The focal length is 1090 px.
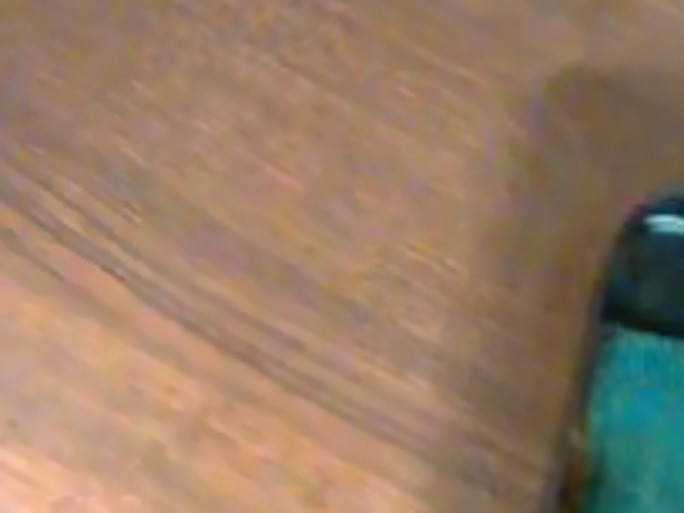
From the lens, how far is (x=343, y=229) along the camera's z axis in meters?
0.36

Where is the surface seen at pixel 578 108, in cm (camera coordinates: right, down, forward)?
(7.9, -4.9, 36.1)

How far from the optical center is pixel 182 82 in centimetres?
36.3

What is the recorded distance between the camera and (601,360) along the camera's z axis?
32.0 cm

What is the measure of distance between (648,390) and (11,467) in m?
0.20

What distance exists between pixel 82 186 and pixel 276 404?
0.314 feet

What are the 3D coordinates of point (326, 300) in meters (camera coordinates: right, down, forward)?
(-0.005, 0.014, 0.356)

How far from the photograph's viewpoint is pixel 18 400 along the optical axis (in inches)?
13.90

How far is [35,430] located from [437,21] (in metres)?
0.19

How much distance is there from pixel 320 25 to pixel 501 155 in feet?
0.24

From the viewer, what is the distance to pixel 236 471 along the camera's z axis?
0.35 metres

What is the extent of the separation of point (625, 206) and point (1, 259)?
0.673 feet

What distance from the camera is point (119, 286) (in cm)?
35.6

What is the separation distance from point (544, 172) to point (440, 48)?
0.177 ft

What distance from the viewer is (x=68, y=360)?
0.35 meters

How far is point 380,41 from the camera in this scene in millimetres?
364

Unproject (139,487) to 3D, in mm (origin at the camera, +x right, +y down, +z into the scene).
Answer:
(-65, 74, 350)

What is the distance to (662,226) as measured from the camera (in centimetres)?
35.2
